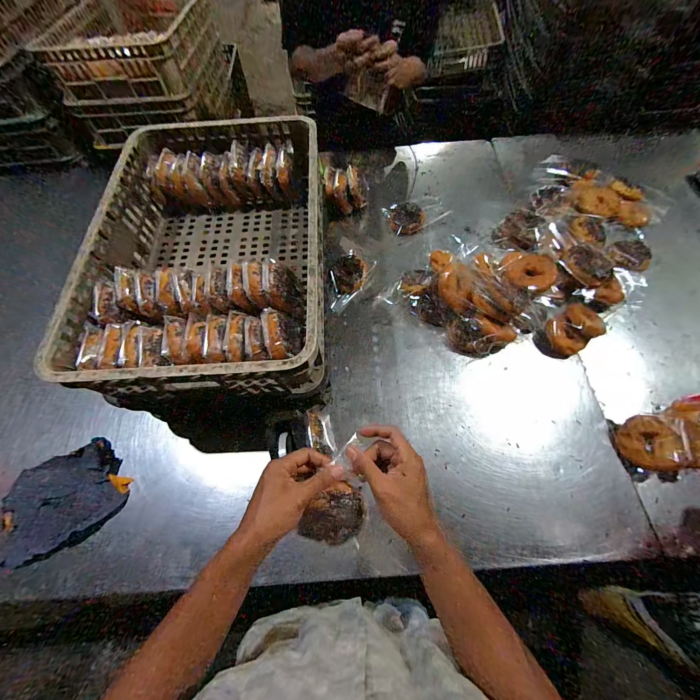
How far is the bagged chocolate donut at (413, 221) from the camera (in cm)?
87.8
